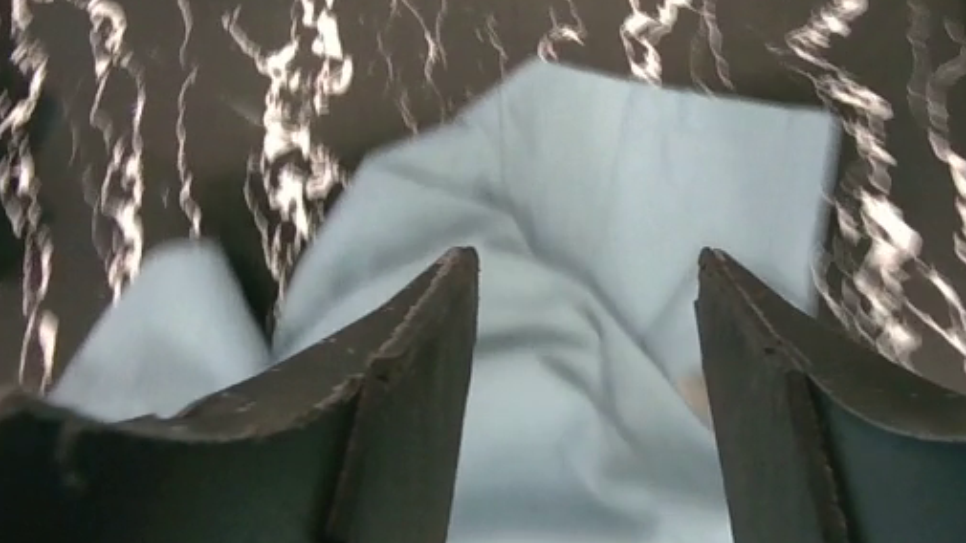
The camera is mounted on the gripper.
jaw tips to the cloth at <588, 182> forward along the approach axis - 20 centimetres.
